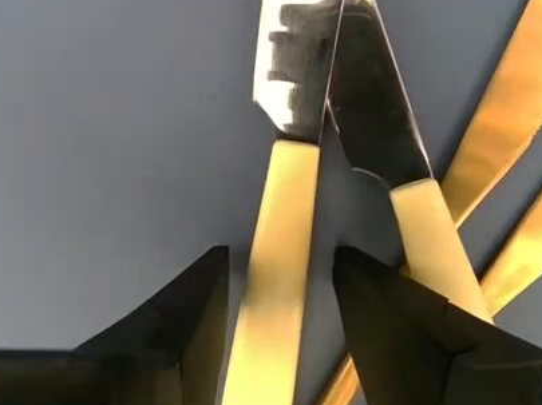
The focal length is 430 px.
hand move to the knife located at <271, 250>: 0.4 cm to the left, then 0.9 cm up, then 1.0 cm back
